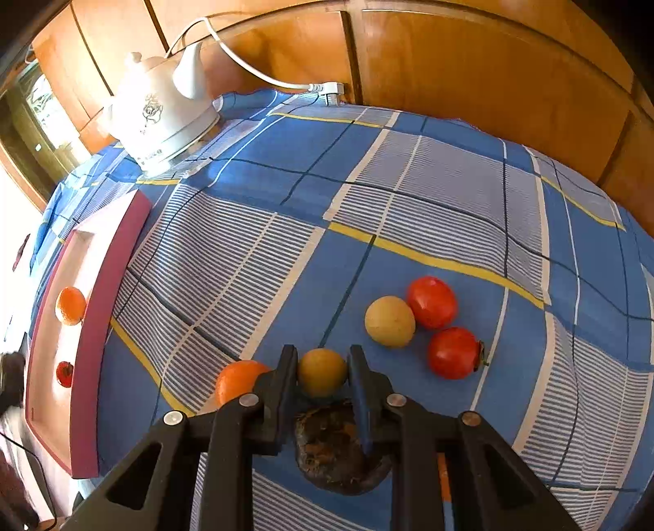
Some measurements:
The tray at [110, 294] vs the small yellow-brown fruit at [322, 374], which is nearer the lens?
The small yellow-brown fruit, I think.

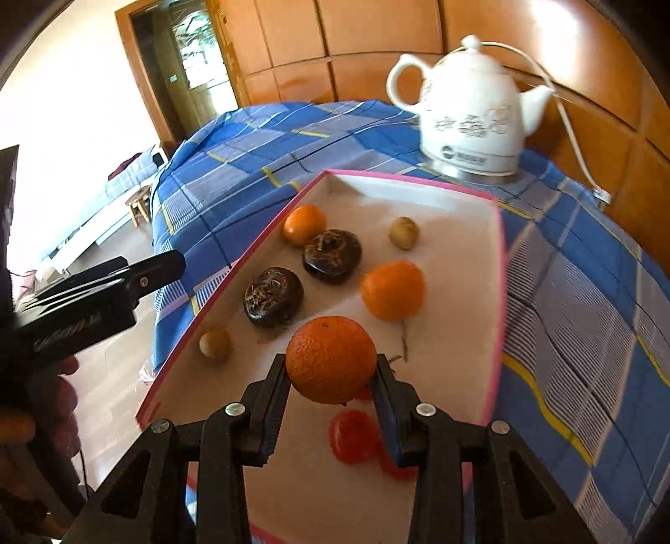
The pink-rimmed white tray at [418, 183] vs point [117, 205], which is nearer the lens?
The pink-rimmed white tray at [418, 183], I think.

